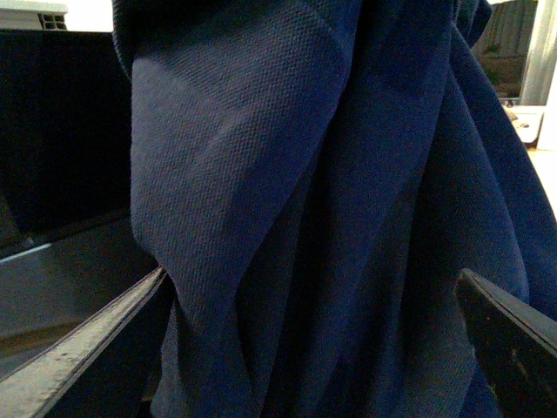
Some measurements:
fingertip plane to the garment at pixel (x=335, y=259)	0.009m
